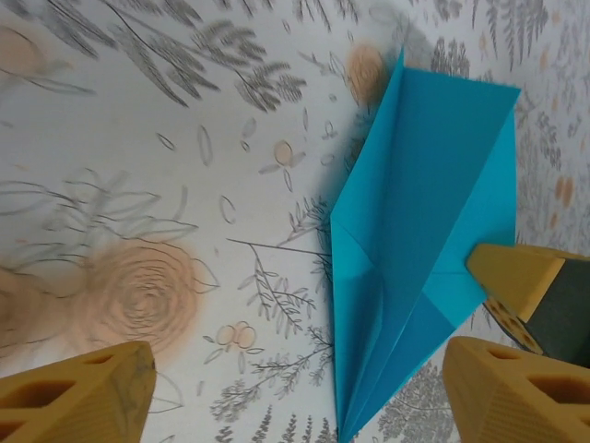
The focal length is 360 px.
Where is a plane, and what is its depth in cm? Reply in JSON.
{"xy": [424, 212], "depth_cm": 16.8}
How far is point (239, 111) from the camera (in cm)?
13.3
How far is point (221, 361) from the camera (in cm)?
14.4
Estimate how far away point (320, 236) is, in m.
0.171
